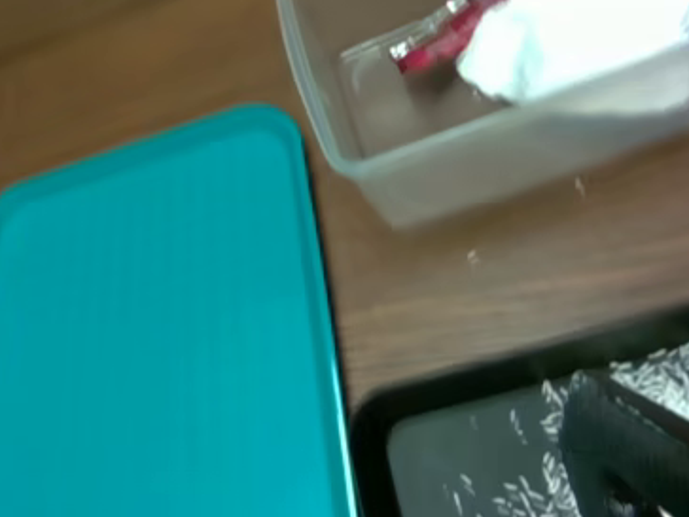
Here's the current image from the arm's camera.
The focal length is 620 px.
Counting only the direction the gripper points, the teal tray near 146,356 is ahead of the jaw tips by 25.6 centimetres.
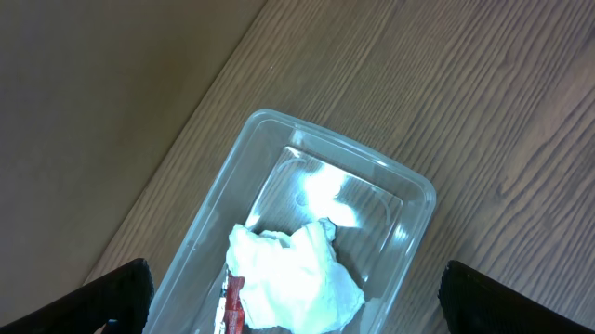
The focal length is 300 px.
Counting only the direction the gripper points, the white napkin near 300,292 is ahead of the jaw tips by 15.9 centimetres.
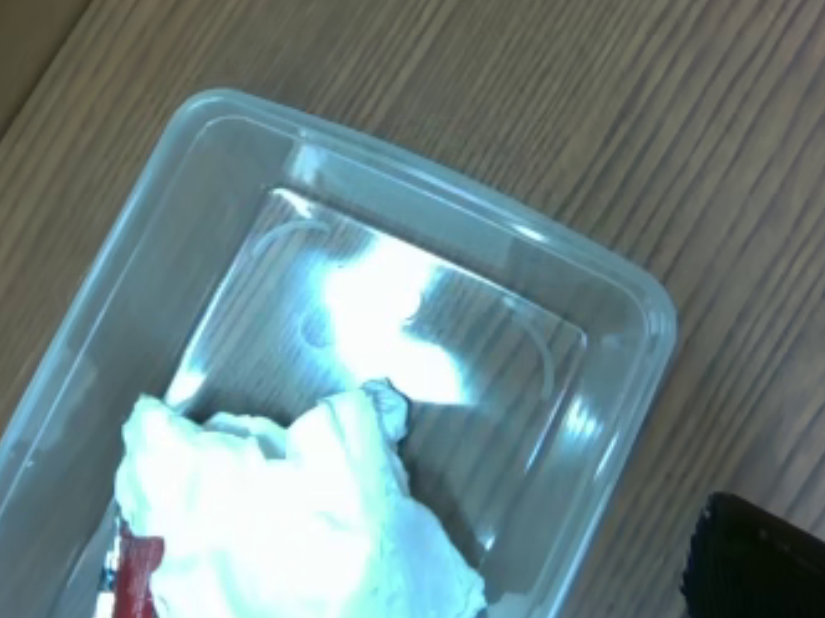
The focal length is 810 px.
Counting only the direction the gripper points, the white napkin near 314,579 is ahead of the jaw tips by 15.9 centimetres.
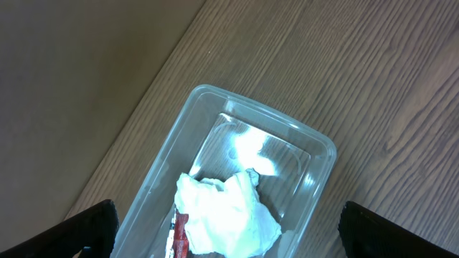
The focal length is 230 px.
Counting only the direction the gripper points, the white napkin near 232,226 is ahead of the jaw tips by 15.9 centimetres.
